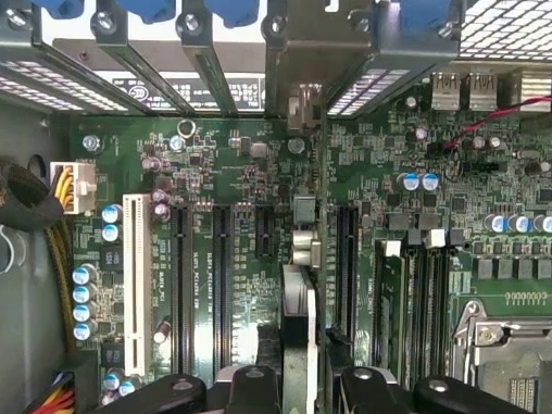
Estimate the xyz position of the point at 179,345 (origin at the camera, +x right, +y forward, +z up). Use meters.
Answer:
(-0.048, 0.212, -0.068)

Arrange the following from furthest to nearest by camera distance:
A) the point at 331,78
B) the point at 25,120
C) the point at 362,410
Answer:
the point at 25,120 > the point at 331,78 > the point at 362,410

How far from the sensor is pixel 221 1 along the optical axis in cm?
9.1

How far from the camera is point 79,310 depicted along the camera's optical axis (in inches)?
8.06

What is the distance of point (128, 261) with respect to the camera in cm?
20.2

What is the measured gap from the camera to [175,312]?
0.694 ft

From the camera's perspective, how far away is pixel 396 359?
8.48 inches

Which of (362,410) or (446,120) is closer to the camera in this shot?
(362,410)

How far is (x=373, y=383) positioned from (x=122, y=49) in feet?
0.333

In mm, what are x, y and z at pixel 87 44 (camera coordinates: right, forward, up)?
(-48, 109, 42)

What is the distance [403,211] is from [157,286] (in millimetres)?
128

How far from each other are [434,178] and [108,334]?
17.8 cm

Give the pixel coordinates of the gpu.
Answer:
[299,299]

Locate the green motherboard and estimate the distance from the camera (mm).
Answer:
[226,168], 211 mm

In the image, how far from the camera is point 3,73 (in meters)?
0.127

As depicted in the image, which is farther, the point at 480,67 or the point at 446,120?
the point at 446,120

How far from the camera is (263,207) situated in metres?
0.211

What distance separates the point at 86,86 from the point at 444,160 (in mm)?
164

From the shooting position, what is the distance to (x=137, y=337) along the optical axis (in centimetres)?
20.3

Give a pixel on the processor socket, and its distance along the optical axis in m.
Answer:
(525,358), 0.217 m
